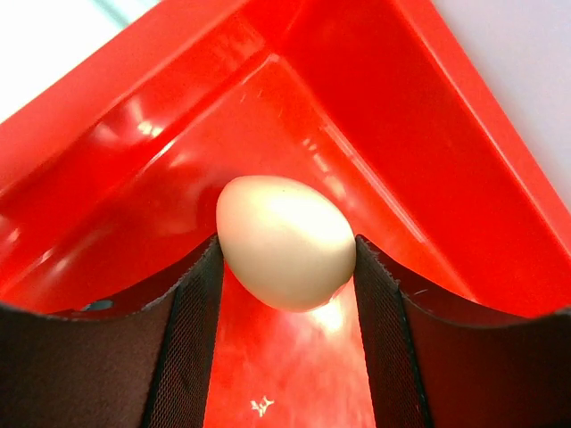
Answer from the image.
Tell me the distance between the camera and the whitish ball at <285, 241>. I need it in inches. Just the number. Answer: 5.1
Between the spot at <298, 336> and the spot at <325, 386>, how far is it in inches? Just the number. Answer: 1.3
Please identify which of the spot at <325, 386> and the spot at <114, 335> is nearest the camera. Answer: spot at <114, 335>
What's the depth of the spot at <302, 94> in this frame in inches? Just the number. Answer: 7.3
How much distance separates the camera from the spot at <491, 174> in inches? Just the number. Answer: 5.9
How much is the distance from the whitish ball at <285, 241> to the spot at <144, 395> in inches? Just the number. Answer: 2.7
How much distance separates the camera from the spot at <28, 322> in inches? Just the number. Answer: 1.7
